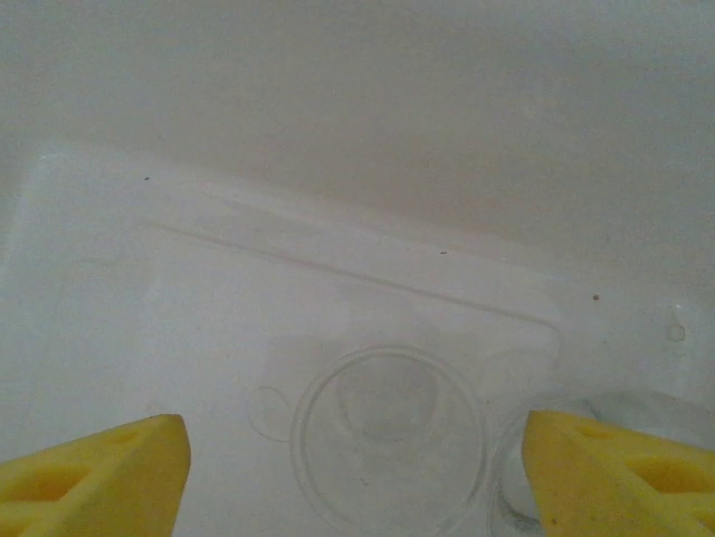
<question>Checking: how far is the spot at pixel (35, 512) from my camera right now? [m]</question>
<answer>0.057 metres</answer>
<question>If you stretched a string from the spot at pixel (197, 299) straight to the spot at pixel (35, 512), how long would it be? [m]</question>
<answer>0.114 metres</answer>
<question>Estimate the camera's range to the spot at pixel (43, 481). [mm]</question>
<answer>70 millimetres</answer>
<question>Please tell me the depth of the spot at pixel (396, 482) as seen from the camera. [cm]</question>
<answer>16.1 centimetres</answer>
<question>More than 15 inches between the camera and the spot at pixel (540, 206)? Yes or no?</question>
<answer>no</answer>
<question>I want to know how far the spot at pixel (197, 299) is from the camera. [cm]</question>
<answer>16.8 centimetres</answer>
